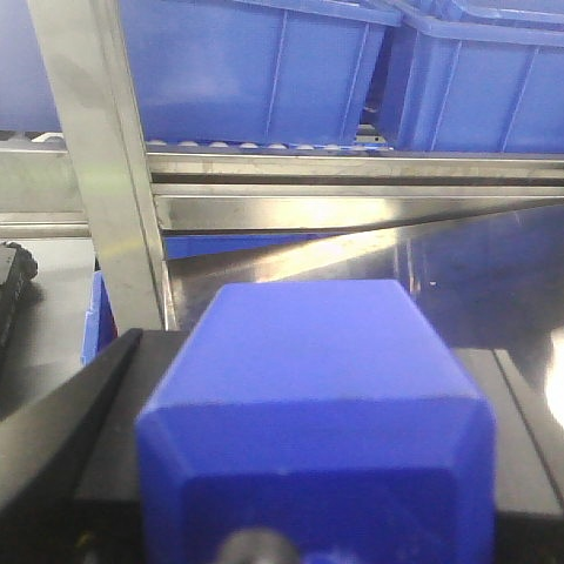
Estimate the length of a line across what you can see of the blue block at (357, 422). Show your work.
True span ≈ 4.1 cm
Edges: (138, 422), (494, 422)
Span in pixels = 494 - 138 = 356 px
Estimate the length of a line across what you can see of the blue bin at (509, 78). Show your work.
True span ≈ 14.5 cm
Edges: (498, 151), (518, 28)
Span in pixels = √((518 - 498)² + (151 - 28)²) = 125 px
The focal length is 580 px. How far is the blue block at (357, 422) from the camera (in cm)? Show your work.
Depth = focal length × true span / span in pixels = 580 × 4.1 / 356 = 6.7 cm
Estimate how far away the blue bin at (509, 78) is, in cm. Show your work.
Depth = focal length × true span / span in pixels = 580 × 14.5 / 125 = 67.3 cm
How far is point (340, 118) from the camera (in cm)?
70.1
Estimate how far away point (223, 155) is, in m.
0.599
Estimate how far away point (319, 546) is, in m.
0.066
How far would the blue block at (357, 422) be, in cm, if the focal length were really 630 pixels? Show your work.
Depth = focal length × true span / span in pixels = 630 × 4.1 / 356 = 7.3 cm
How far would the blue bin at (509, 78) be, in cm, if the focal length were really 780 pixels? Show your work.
Depth = focal length × true span / span in pixels = 780 × 14.5 / 125 = 90.5 cm
